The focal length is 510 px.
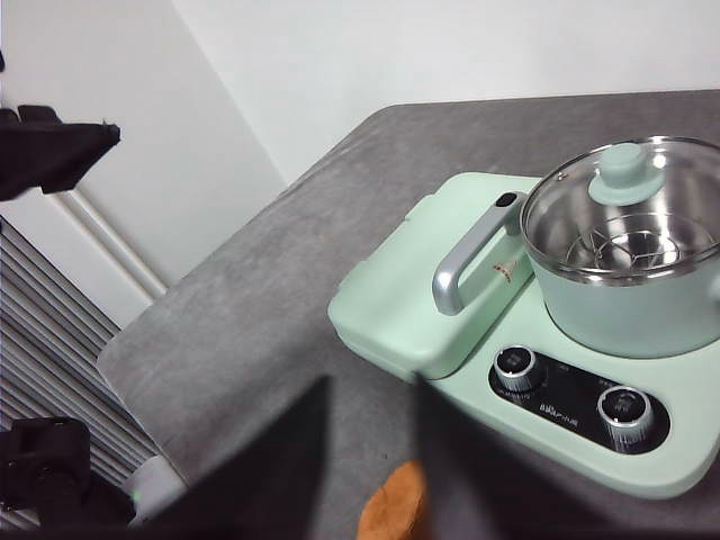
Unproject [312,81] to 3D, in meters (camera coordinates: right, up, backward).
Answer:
(-0.134, 0.441, -1.199)

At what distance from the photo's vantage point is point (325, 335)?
0.641 meters

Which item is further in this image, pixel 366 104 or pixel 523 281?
pixel 366 104

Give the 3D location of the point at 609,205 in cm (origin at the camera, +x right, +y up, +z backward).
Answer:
(18.1, 4.8, -38.4)

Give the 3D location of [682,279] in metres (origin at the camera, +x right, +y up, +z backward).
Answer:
(0.199, -0.007, -0.324)

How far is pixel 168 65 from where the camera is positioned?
1.266m

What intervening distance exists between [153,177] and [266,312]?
2.426 feet

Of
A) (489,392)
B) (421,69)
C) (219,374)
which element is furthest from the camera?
(421,69)

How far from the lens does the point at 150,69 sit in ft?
4.060

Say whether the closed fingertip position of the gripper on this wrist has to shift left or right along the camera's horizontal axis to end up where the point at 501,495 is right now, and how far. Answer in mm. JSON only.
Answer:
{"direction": "right", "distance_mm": 18}

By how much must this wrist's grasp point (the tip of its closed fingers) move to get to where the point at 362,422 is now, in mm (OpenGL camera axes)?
(-7, -127, -393)

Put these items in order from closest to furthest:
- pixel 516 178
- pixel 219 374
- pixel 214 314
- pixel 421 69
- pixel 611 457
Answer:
pixel 611 457, pixel 516 178, pixel 219 374, pixel 214 314, pixel 421 69

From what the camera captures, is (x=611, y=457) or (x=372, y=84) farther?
(x=372, y=84)

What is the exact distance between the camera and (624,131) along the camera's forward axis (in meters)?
0.686

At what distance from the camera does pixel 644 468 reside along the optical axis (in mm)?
324

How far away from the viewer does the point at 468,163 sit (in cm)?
79.6

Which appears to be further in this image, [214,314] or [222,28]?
[222,28]

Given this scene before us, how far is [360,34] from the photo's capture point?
1010mm

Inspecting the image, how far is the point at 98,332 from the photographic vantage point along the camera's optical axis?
125.1cm

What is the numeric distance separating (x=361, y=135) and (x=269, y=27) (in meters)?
0.359

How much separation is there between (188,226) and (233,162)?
8.80 inches

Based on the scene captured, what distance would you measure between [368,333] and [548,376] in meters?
0.166

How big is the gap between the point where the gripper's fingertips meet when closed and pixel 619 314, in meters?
0.290

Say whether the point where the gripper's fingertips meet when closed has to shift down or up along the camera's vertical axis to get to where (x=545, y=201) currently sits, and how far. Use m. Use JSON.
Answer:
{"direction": "up", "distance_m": 0.085}

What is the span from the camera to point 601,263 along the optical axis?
1.307ft

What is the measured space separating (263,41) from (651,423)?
3.853 ft

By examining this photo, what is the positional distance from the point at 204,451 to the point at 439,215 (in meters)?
0.379
